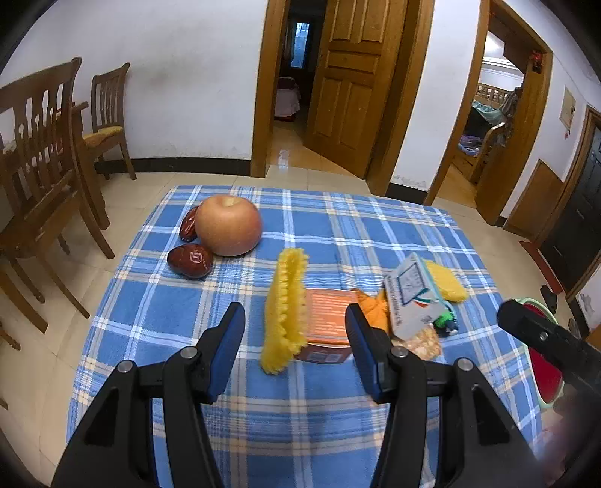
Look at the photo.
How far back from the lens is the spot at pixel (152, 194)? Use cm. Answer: 130.9 centimetres
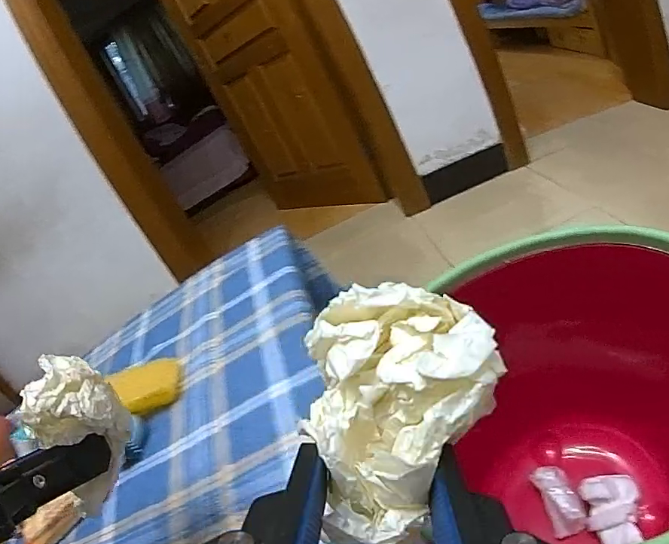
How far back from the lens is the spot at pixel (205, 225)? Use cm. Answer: 309.3 centimetres
